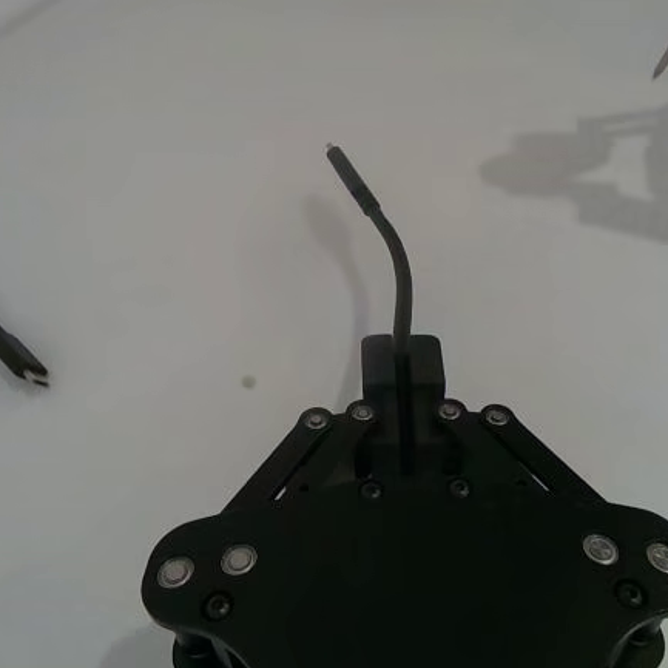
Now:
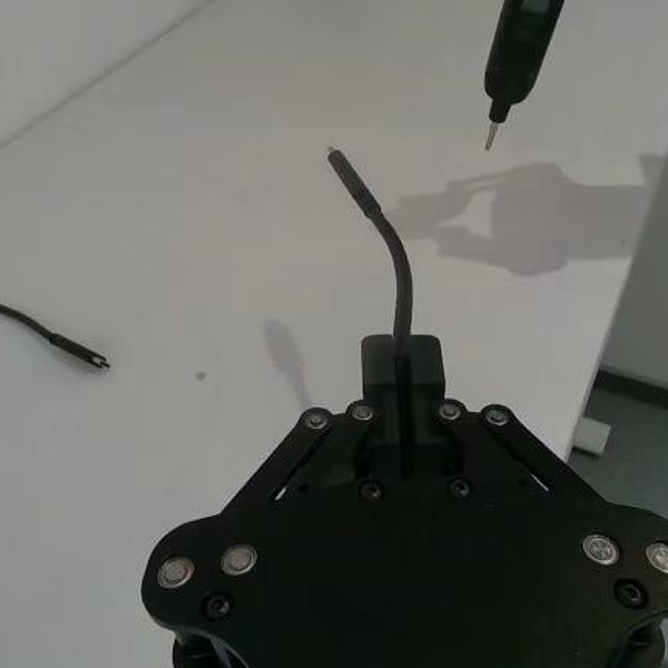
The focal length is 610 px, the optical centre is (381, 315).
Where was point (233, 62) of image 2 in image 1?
out of view
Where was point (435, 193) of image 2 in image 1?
[563, 134]
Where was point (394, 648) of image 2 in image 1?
on the gripper
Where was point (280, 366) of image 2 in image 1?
hidden
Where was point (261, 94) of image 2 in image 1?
out of view
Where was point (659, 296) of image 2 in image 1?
out of view
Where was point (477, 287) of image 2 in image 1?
[639, 272]
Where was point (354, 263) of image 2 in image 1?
[455, 225]
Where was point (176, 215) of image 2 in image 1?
[208, 145]
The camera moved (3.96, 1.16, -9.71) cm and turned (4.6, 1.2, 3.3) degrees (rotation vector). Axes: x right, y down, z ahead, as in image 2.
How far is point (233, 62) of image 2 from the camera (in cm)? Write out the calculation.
Same point in image 1: out of view, so can't triangulate
Depth ~ 54.9 cm
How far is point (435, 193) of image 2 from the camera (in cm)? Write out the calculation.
Same point in image 1: (563, 134)
Lens distortion: small
Corrected for the turn = (563, 134) rotated by (-4.6, -1.2, -3.3) degrees = (537, 178)
Shift in x = 537 - 435 = 102 px
Pixels from centre = 537 - 381 = 156 px
Depth = (focal length * move right - pixels from centre * move ahead) / shift = (610 * 3.96 - 156 * (-9.71)) / 102 = (2415.6 - (-1514.76)) / 102 = 3930.36 / 102 = 38.5 cm
